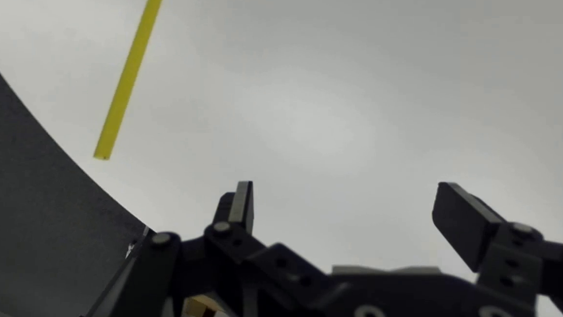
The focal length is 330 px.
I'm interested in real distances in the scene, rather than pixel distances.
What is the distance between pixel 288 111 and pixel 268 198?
168 mm

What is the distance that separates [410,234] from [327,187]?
0.141 metres

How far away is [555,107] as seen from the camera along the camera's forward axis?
317mm

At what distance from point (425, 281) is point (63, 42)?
0.490 metres

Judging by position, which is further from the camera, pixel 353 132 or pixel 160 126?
pixel 160 126

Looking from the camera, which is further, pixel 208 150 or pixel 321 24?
pixel 208 150

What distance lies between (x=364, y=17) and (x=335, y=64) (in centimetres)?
5.3

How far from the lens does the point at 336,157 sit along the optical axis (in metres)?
0.426

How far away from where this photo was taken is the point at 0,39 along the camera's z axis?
17.38 inches

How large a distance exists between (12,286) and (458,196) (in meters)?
4.183

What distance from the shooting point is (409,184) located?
16.69 inches

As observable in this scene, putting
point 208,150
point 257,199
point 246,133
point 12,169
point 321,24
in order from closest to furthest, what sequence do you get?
point 321,24, point 246,133, point 208,150, point 257,199, point 12,169

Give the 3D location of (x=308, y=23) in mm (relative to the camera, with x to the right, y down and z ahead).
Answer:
(27, -133, 325)

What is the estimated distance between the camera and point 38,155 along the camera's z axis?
1.974m

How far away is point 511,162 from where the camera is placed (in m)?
0.366

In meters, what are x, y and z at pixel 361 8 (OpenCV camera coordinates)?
(0.074, -0.137, 0.304)

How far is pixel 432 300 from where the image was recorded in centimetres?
7.9

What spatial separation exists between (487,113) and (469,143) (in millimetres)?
40

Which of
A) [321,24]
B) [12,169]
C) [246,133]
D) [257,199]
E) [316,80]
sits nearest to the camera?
[321,24]

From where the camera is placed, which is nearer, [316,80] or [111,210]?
[316,80]

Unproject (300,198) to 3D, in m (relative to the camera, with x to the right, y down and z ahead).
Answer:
(0.028, 0.059, 0.497)

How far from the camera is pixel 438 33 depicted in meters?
0.301

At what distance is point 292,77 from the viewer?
1.207 feet
